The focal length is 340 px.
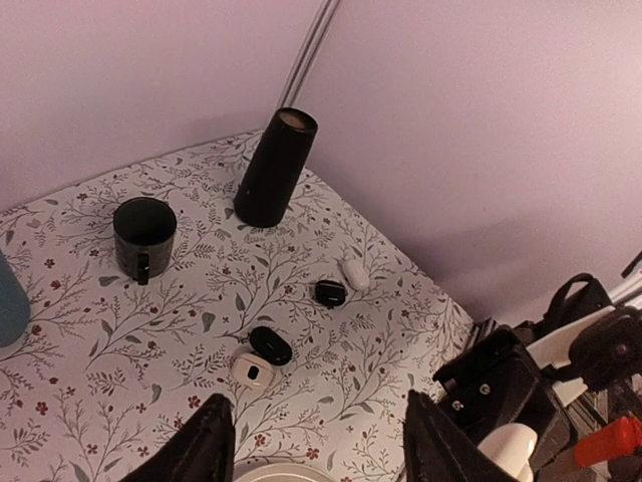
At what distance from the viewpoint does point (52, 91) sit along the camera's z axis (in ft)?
1.177

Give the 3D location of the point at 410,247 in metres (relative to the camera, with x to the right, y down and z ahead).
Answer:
(0.220, 0.026, 0.798)

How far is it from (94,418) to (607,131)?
2.941 ft

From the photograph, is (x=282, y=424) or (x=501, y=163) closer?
(x=282, y=424)

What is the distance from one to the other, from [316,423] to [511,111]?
2.056 ft

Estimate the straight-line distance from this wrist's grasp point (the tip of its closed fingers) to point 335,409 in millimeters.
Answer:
405

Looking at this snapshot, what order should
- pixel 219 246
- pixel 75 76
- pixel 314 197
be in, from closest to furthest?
1. pixel 75 76
2. pixel 219 246
3. pixel 314 197

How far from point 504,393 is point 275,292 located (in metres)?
0.426

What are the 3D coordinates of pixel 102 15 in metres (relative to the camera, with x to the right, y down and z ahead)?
(-0.297, -0.304, 0.340)

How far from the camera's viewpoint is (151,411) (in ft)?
1.133

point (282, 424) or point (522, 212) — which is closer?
point (282, 424)

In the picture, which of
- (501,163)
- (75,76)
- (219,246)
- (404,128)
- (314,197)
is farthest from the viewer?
(314,197)

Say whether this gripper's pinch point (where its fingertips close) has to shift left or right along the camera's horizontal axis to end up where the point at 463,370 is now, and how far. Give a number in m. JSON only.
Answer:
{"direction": "right", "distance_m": 0.096}

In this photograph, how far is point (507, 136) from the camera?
1.882ft

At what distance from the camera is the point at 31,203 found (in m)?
0.434

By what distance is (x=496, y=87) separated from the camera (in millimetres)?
549

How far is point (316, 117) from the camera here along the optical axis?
81.5cm

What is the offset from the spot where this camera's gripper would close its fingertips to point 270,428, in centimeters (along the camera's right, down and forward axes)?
(-6.3, 19.6, 30.1)

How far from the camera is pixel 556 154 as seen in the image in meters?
0.527

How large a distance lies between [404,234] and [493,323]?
0.306 metres

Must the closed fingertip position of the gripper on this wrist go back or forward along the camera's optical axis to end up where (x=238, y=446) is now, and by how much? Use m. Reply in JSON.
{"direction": "forward", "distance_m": 0.268}

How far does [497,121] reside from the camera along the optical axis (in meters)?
0.575

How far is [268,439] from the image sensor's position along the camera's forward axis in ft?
1.256

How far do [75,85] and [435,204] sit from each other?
71.8cm

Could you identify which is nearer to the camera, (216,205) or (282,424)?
(282,424)

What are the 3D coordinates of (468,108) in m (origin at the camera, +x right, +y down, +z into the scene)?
(0.295, -0.250, 0.598)

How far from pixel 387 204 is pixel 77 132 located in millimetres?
659
